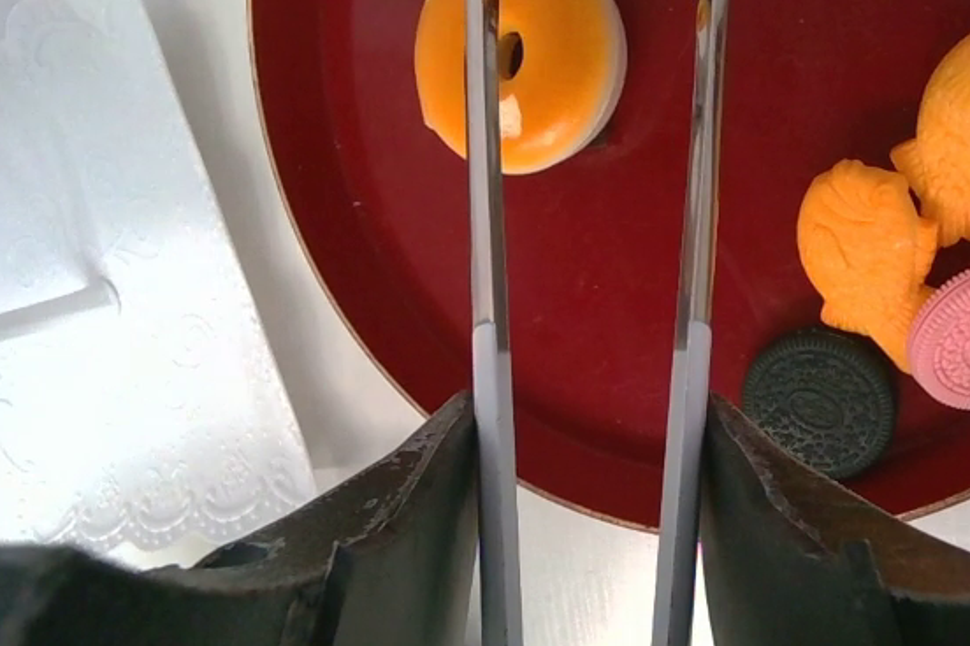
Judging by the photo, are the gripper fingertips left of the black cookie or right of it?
left
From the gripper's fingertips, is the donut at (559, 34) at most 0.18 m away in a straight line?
yes
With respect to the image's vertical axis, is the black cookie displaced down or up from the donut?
down
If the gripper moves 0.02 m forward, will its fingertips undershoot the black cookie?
yes
